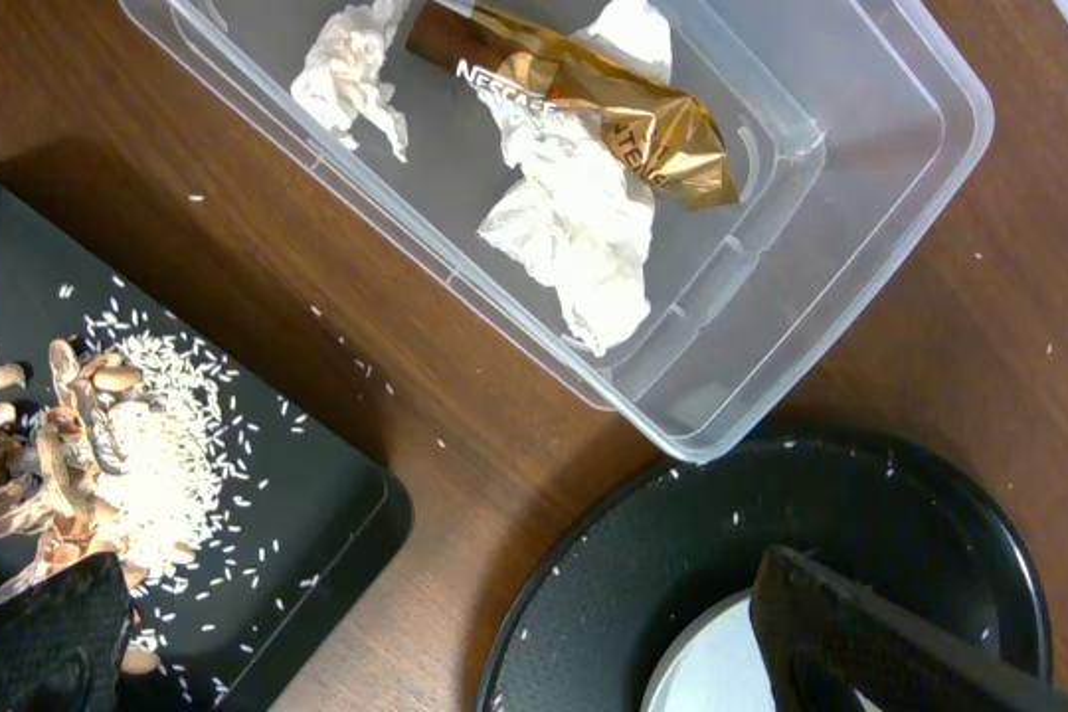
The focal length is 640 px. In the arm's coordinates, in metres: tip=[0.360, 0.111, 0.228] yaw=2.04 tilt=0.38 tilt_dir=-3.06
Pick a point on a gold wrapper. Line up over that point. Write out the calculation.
Gold wrapper: at (517, 60)
Spot straight below the gripper: (374, 374)
Offset right in the picture ≈ 0.059 m
Offset up in the picture ≈ 0.144 m
Picture right, in the arm's axes = (cos(yaw), sin(yaw)) = (cos(2.04), sin(2.04)) = (-0.452, 0.892)
Picture up, in the arm's axes = (-sin(yaw), cos(yaw)) = (-0.892, -0.452)
Move = offset right × picture right + offset up × picture up = 0.059 × (-0.452, 0.892) + 0.144 × (-0.892, -0.452) = (-0.155, -0.012) m
Goal = tip + move = (0.360, 0.111) + (-0.155, -0.012) = (0.205, 0.099) m
Length of the move = √((-0.155)² + (-0.012)²) = 0.155 m
Lined up before the move (within 0.02 m)? 0.155 ≥ 0.02, so no
